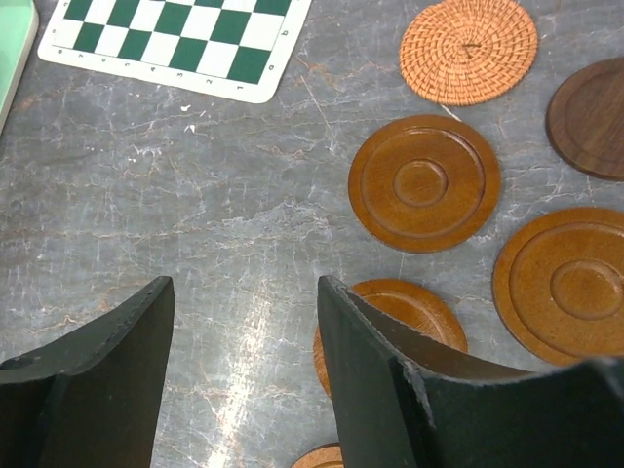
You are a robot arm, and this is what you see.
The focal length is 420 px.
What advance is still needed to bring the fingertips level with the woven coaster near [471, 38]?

approx. 25.3 cm

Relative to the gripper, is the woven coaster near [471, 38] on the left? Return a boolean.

false

